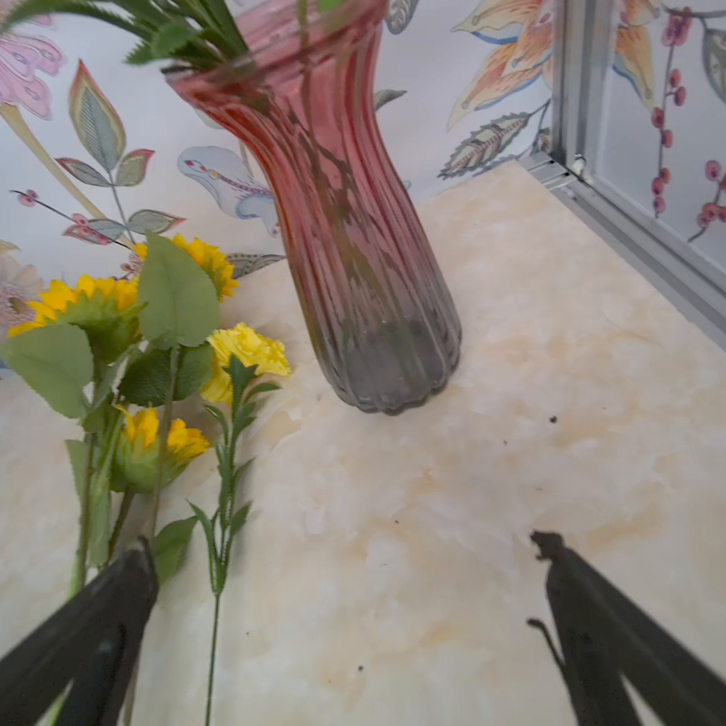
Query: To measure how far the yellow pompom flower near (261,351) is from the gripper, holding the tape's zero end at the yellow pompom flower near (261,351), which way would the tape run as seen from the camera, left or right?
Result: Right
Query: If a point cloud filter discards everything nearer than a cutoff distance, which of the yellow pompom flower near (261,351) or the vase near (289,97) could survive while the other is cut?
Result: The yellow pompom flower
